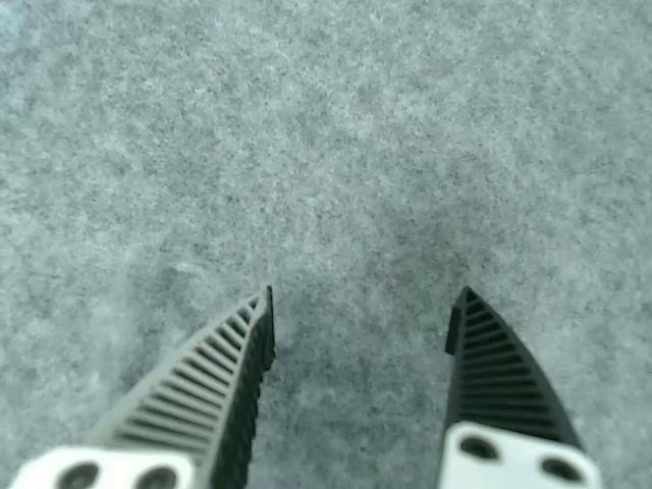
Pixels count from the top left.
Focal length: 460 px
I want to know how far the point at (526,20) is from the camera.
1. 36 cm
2. 16 cm
2

Report the depth value at the point at (393,303).
1. 7 cm
2. 28 cm
3. 14 cm
3

If I'm looking through this camera, how far away is the point at (137,20)?
1. 24 cm
2. 8 cm
3. 43 cm
4. 14 cm
4

Check whether the distance from the camera to the point at (57,41) is below 20 cm.
1. Yes
2. No
1

Measure how far the point at (57,41) and the point at (599,259) are from each other.
1. 27 cm
2. 40 cm
3. 18 cm
4. 12 cm
3

Estimate the real-world distance between the point at (137,20) and the point at (393,303).
1. 11 cm
2. 6 cm
3. 2 cm
4. 3 cm
1

Where along the depth axis is the point at (599,259), counting from the camera?
1. 16 cm
2. 8 cm
3. 4 cm
4. 31 cm
1

